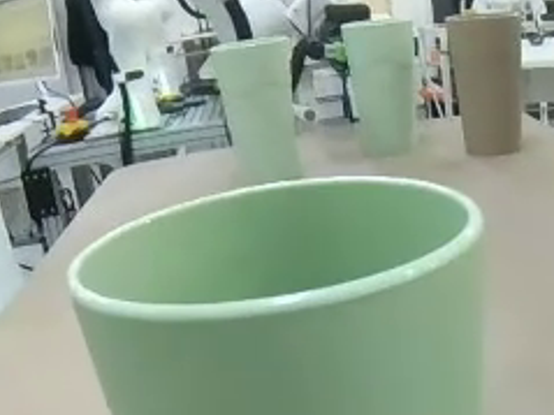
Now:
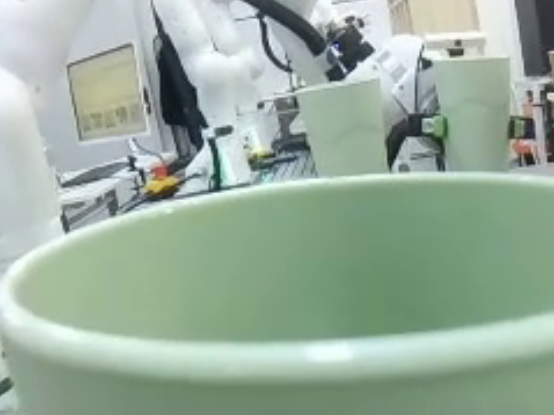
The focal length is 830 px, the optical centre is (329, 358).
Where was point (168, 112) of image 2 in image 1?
[75, 52]
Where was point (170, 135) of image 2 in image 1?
[77, 76]
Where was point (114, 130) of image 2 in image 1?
[24, 73]
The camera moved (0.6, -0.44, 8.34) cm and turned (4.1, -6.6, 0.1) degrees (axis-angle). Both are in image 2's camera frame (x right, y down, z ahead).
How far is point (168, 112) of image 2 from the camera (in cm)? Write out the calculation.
Same point in image 1: (75, 52)
Lens distortion: too large to triangulate
Depth ≈ 339.4 cm
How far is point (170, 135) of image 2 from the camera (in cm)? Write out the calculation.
Same point in image 1: (77, 76)
Lens distortion: too large to triangulate
Depth ≈ 342.0 cm
